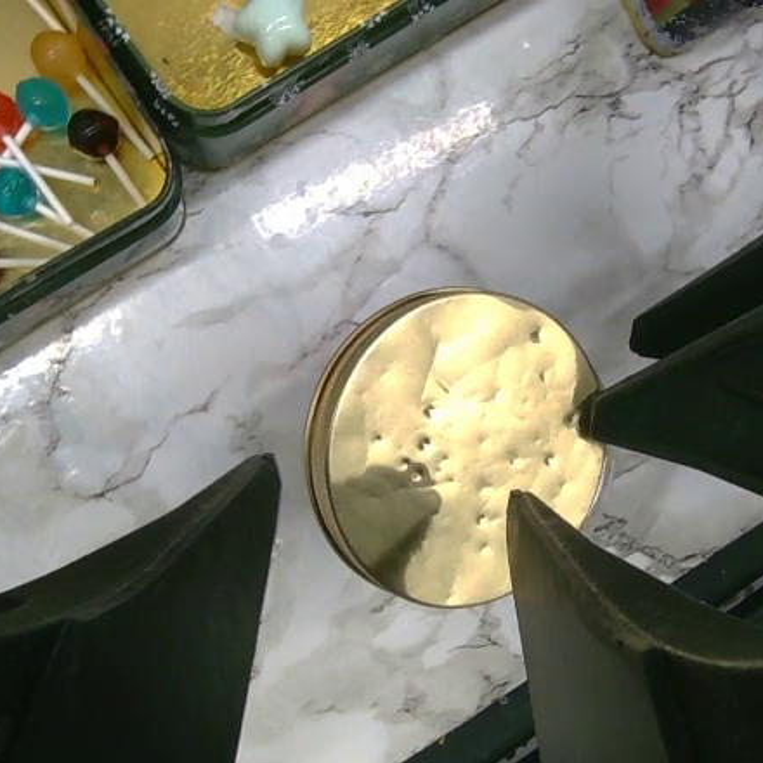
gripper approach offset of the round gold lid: 30 millimetres
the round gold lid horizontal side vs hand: right
